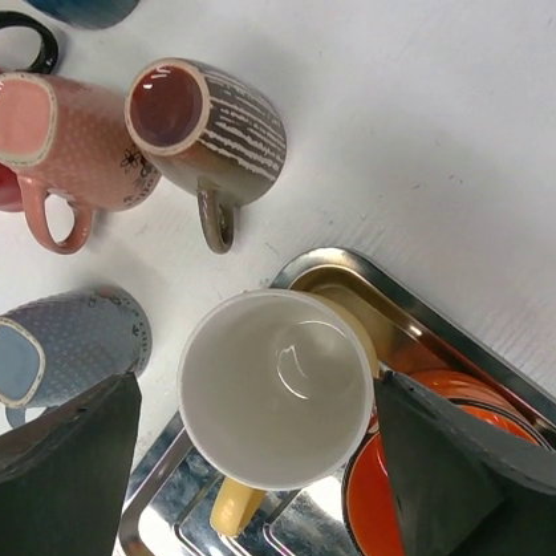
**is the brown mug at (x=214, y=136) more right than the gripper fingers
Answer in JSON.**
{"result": false}

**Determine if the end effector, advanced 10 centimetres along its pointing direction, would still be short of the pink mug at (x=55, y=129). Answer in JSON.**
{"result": true}

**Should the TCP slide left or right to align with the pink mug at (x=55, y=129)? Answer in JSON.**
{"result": "left"}

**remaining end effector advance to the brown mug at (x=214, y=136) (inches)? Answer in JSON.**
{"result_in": 5.1}

